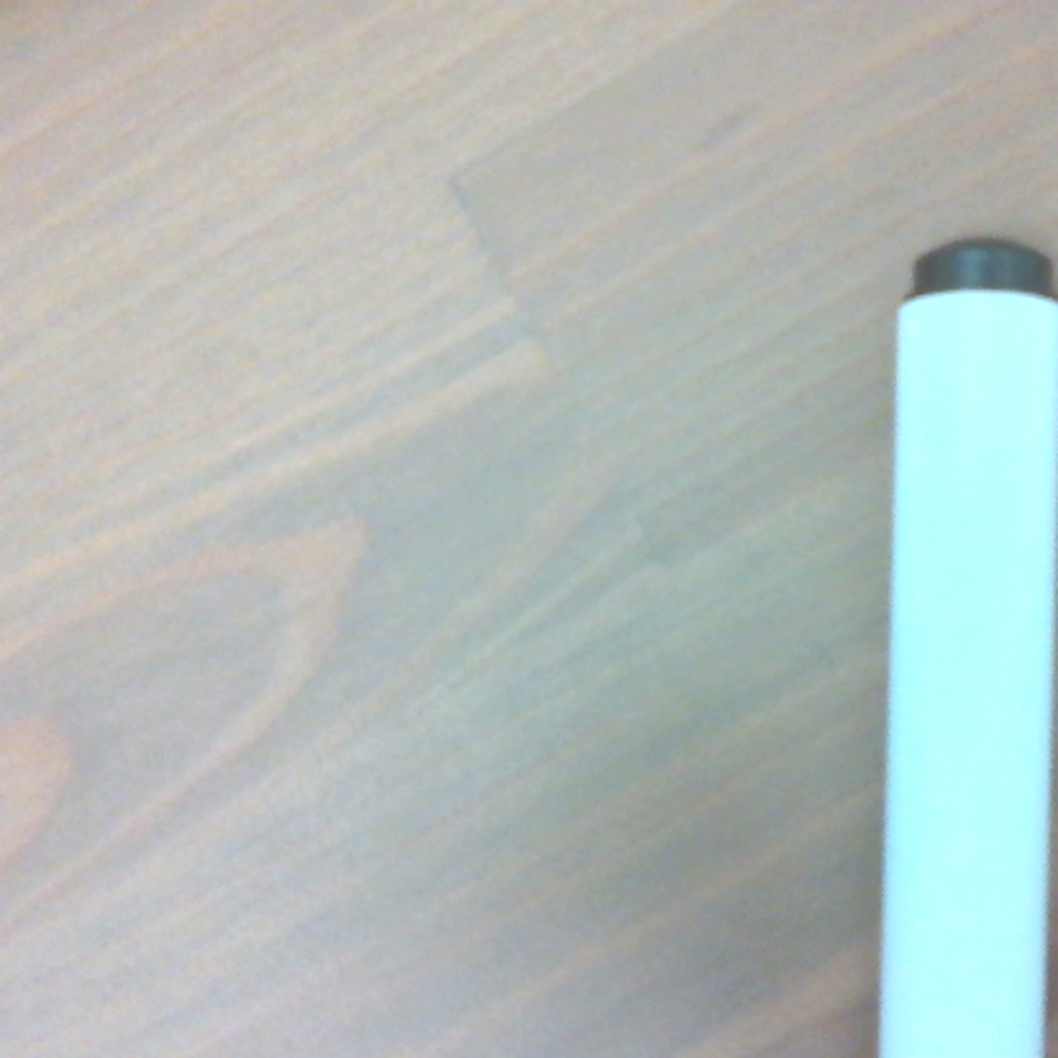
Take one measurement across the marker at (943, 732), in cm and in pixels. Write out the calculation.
Actual size ≈ 1.4 cm
Opposite edges: (886, 731), (1050, 735)
Apparent size = √((1050 − 886)² + (735 − 731)²) = 164 px
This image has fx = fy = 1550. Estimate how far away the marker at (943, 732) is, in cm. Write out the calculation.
Distance from the camera = focal length × actual size ÷ apparent size = 1550 × 1.4 ÷ 164 = 13.2 cm
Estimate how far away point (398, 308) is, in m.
0.157
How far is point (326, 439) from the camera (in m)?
0.157
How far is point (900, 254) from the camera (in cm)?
15.3
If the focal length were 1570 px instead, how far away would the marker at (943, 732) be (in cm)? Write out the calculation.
Distance from the camera = focal length × actual size ÷ apparent size = 1570 × 1.4 ÷ 164 = 13.4 cm
